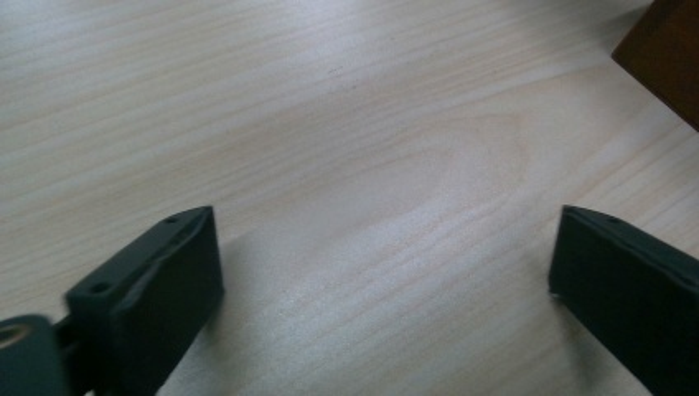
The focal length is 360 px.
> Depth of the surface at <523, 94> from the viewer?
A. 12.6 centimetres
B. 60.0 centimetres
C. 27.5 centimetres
A
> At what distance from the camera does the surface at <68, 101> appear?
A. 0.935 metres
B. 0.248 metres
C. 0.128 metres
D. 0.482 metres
C
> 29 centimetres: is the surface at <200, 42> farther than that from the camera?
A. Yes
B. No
B
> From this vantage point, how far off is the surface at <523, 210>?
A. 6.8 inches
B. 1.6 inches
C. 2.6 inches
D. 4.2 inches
D
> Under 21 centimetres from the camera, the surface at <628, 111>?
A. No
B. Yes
B
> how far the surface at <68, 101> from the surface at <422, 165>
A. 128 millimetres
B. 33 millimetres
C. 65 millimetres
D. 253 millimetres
A
